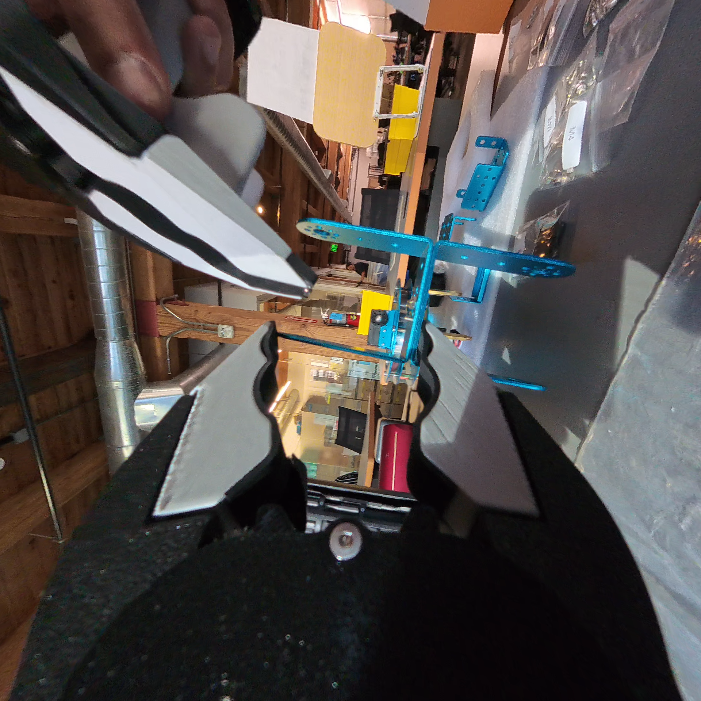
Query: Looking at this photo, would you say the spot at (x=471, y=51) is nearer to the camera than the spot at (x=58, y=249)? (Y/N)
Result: N.
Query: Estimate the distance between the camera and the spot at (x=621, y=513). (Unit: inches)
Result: 4.5
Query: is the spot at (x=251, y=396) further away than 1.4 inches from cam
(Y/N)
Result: Y.
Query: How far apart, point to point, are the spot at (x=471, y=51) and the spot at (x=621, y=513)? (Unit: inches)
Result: 171.7
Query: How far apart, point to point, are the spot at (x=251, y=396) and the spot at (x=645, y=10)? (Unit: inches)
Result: 9.4
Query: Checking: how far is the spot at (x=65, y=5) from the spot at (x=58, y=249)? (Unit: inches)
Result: 134.2
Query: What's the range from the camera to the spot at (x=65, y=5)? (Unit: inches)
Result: 3.6
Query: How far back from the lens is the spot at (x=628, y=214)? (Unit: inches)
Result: 5.1
